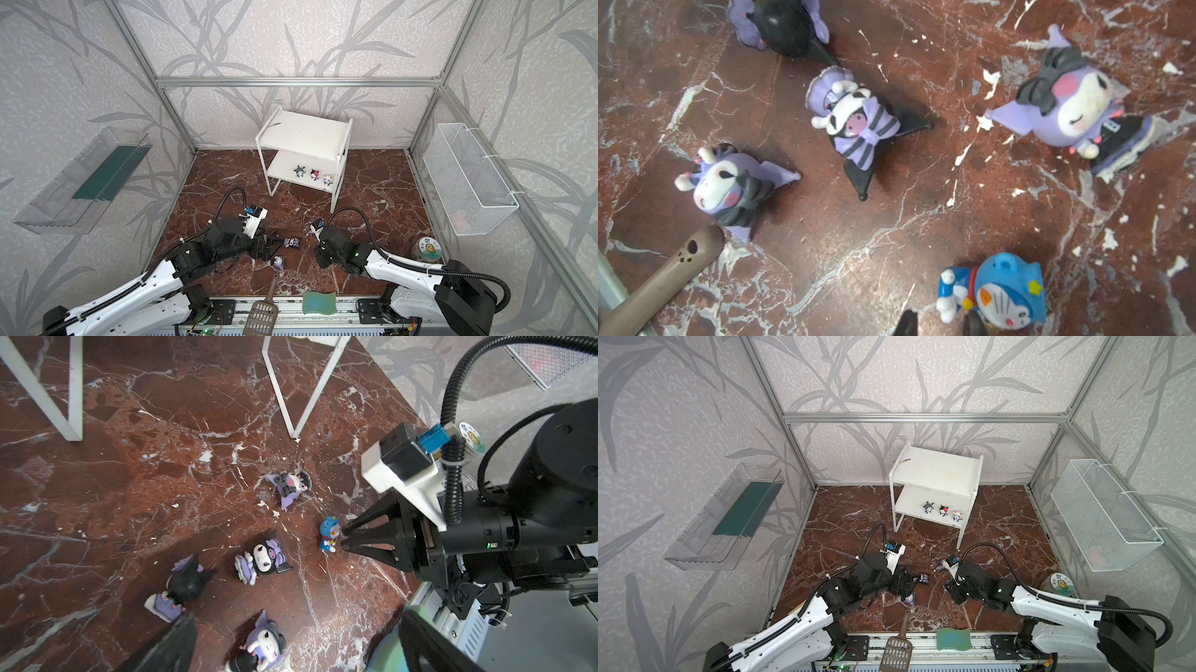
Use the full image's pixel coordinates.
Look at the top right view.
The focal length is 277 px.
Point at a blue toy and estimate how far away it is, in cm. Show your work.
Location: (1005, 296)
Edge pixels: (937, 291), (1044, 291)
Span in the image = 1044 - 937 = 107 px
True span: about 4.7 cm
Distance from the camera = focal length * true span / span in the image = 277 * 4.7 / 107 = 12.2 cm
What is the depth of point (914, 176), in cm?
15.9
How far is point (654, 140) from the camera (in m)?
0.209
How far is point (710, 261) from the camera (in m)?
0.176
